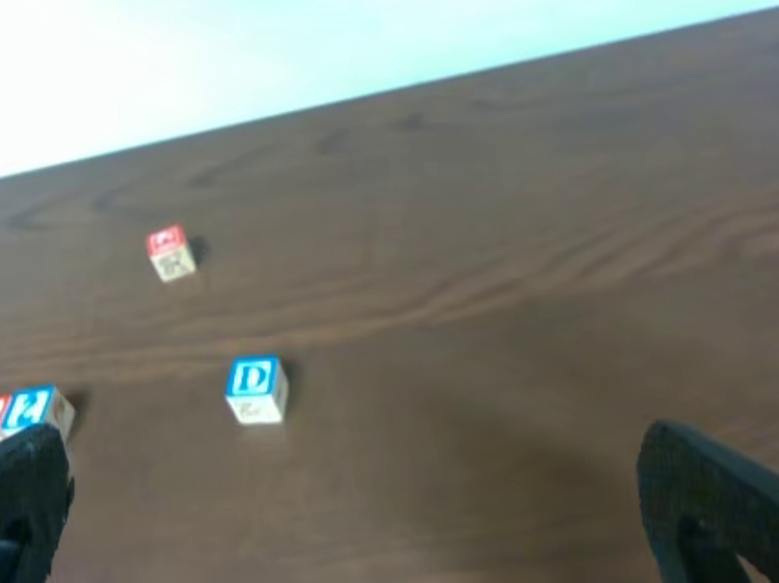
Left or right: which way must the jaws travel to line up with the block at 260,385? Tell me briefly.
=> I'd say left.
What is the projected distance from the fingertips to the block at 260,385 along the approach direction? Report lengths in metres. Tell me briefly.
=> I'd say 0.23m.
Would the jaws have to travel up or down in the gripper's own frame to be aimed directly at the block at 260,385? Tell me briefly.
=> Move down.
